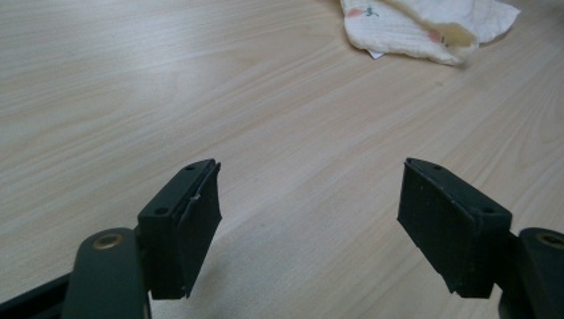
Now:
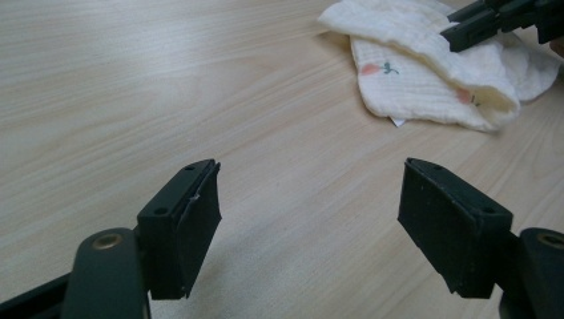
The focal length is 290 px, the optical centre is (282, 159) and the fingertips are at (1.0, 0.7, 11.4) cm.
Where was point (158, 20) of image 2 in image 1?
[136, 15]
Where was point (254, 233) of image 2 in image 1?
[247, 229]
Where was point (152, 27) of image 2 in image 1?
[129, 22]
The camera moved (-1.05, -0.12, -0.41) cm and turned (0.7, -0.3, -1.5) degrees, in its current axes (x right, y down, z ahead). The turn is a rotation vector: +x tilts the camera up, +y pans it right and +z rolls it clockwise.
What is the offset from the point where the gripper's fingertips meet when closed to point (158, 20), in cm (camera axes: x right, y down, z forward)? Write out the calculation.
In image 1: (136, 15)
Lens distortion: small, but there's too little parallax to triangulate reliably
Depth by eye ≈ 22.2 cm
Right of the camera ≈ -9.5 cm
Down from the camera ≈ -10.8 cm
From the fingertips = (right, down, depth) − fingertips = (-9.5, -10.8, 22.2) − (1.0, 0.7, 11.4) = (-10.5, -11.5, 10.8) cm
Between the fingers? no
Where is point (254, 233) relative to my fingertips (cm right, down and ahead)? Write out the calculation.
In image 1: (247, 229)
Lens distortion: small
With the camera's turn undone = (247, 229) rotated by (-0.7, 0.3, 1.5) degrees = (247, 232)
Disparity in x = 247 − 254 = -7 px, too small to triangulate
Depth by eye ≈ 13.9 cm
Right of the camera = (x − centre x) × depth / focal length = (254 − 282) × 13.9 / 290 = -1.3 cm
Down from the camera = (y − centre y) × depth / focal length = (233 − 159) × 13.9 / 290 = 3.5 cm
From the fingertips = (right, down, depth) − fingertips = (-1.3, 3.5, 13.9) − (1.0, 0.7, 11.4) = (-2.3, 2.8, 2.5) cm
Between the fingers? no
